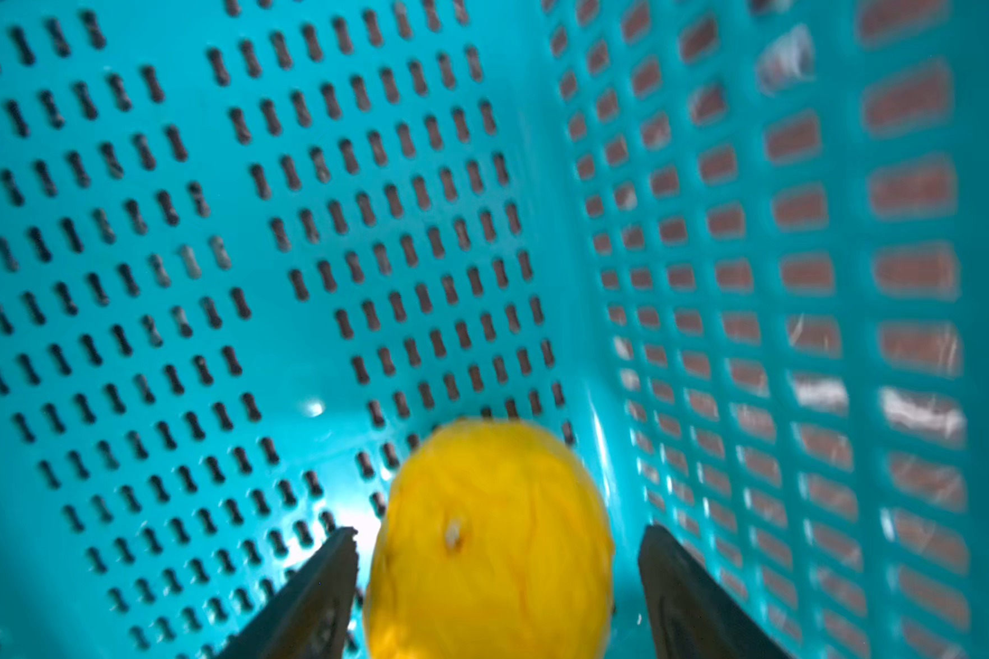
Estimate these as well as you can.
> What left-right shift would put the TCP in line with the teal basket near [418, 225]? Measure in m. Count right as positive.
-0.027
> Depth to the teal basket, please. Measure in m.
0.122
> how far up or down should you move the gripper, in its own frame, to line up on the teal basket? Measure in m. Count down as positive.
-0.062
